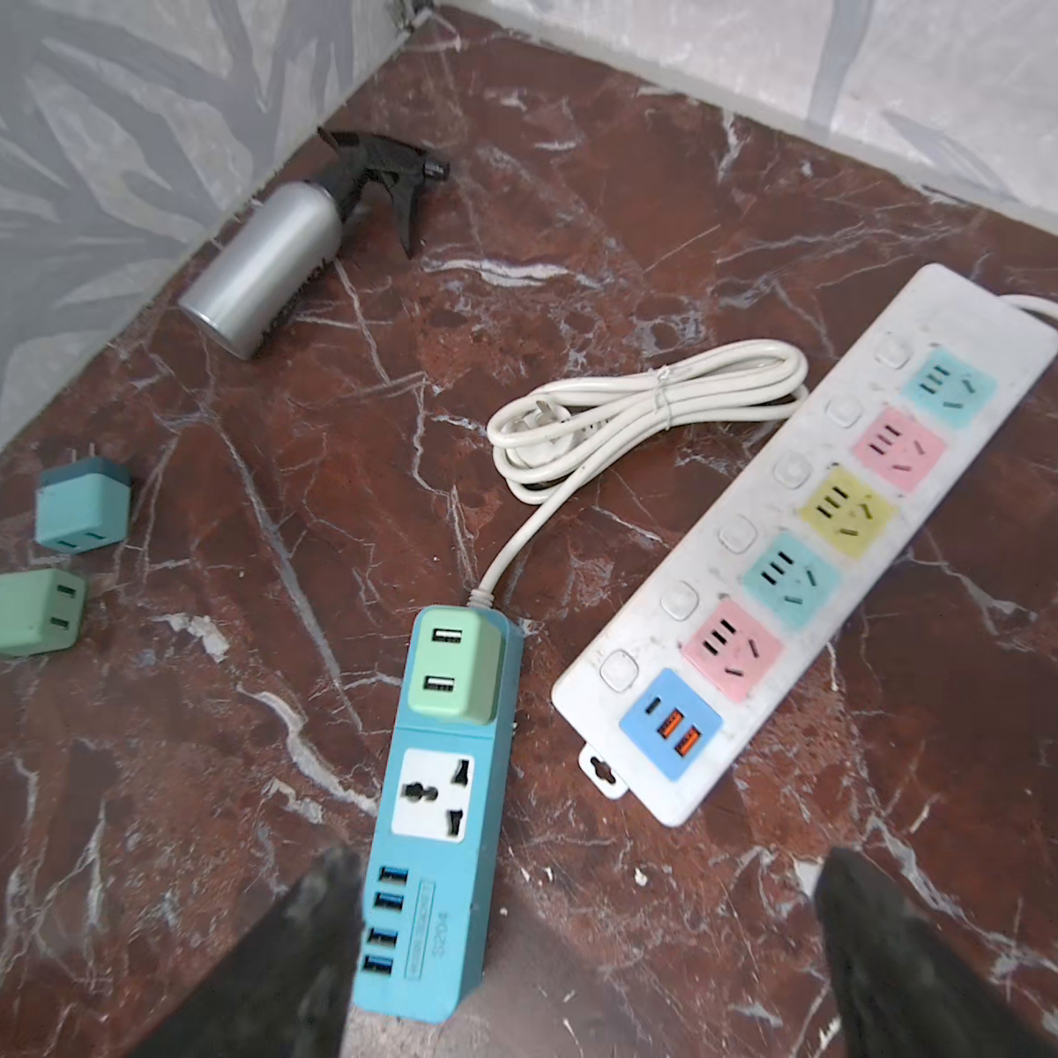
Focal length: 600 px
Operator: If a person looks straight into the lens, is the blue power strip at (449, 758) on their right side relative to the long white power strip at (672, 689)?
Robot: Yes
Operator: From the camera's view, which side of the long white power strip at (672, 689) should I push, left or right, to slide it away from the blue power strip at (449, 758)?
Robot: Left
